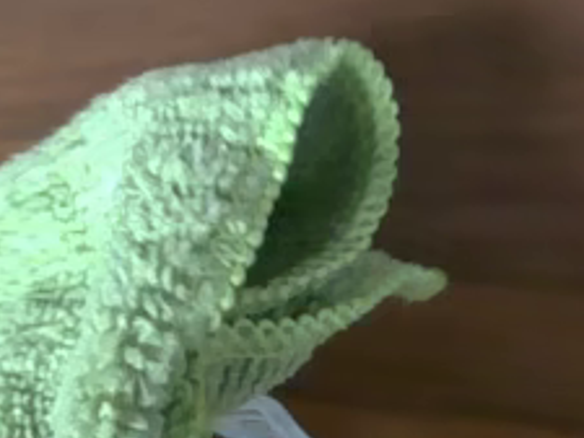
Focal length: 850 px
In this picture, how far from the camera is the surface at (559, 55)? Use centimeters. A rough figure will do. Reply in plain English.
The surface at (559, 55) sits 17 centimetres from the camera.
Determine whether the surface at (561, 22) or the surface at (224, 94) is closer to the camera. Reply in plain English.
For the surface at (561, 22) versus the surface at (224, 94), closer to the camera is the surface at (224, 94).
What's the z-distance of the surface at (369, 431) from the camera? Use centimeters. A rough figure will do. Reply in plain English.
The distance between the camera and the surface at (369, 431) comes out to 16 centimetres.
Camera-to-surface at (463, 177) range? Use centimeters. A rough figure will do. Reply in plain English.
The surface at (463, 177) lies at roughly 17 centimetres from the camera.
The surface at (499, 29): less than 8 centimetres from camera? (Y/N)
N
